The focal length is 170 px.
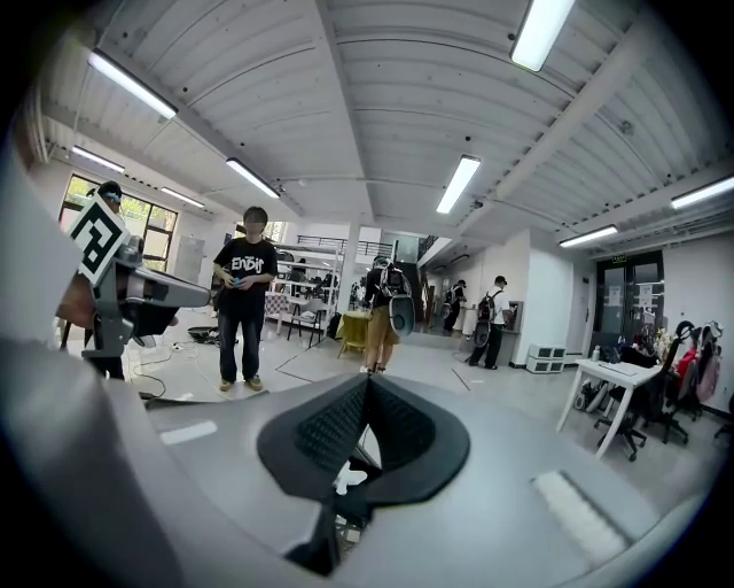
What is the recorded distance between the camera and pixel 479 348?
265.9 cm

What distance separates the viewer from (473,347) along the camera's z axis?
345.5 centimetres

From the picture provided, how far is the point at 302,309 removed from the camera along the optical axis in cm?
298.5

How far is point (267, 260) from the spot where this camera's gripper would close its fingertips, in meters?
1.60

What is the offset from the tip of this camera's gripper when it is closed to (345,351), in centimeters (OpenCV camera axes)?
(-39.8, 99.0, 267.5)

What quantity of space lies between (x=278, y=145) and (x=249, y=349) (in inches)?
99.88

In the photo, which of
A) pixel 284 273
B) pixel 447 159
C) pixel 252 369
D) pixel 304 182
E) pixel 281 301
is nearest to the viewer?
pixel 252 369

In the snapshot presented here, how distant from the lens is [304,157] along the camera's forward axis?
2.06 meters

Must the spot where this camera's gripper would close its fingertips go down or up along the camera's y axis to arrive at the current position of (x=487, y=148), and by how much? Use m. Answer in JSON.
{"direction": "up", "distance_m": 1.660}

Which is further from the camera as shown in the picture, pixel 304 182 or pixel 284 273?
pixel 284 273

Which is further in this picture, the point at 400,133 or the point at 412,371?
the point at 412,371

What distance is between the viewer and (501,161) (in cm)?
151.4

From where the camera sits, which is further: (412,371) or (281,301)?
(281,301)

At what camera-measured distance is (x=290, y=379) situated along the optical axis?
5.476 ft

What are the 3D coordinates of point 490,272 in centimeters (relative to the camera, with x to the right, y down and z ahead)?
(309.5, -43.5, 392.4)

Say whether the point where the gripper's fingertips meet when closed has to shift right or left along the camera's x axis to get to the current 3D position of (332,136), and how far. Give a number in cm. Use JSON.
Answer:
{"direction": "left", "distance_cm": 44.9}

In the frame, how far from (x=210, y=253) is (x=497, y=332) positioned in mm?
7728

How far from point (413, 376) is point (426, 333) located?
176.9 cm

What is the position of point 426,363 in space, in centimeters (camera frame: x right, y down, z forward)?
(95.4, 125.8, 273.9)

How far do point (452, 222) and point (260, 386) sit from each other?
171.47 inches

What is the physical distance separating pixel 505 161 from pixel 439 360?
3242 millimetres

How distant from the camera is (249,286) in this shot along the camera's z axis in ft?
4.05

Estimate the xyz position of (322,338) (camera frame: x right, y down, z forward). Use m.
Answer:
(-0.939, 0.966, 3.306)

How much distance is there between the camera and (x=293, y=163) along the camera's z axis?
2.18 meters

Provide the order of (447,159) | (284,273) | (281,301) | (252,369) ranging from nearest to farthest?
(252,369)
(447,159)
(281,301)
(284,273)

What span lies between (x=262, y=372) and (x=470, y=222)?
13.600 ft

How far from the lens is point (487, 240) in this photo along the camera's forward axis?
3594mm
